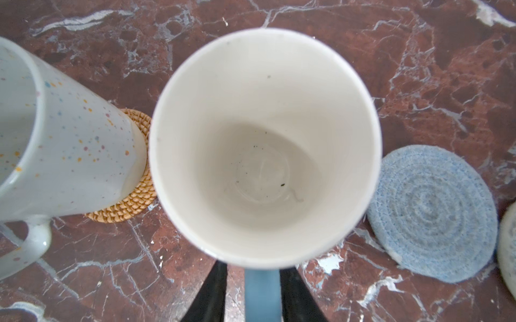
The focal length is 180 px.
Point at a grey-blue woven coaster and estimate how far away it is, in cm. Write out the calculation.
Pixel: (432, 209)
Edges: (418, 273), (453, 153)
Span in the image = √((453 − 418)² + (273 − 153)²) = 125 px
Real span ≈ 10.4 cm
Depth = focal length × real span ÷ span in the image = 180 × 10.4 ÷ 125 = 15.0 cm
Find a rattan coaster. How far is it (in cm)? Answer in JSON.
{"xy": [137, 201], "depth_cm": 17.3}
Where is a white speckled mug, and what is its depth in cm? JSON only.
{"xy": [74, 153], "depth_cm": 9.9}
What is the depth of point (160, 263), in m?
0.167
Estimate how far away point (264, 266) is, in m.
0.059
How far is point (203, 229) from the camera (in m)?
0.066
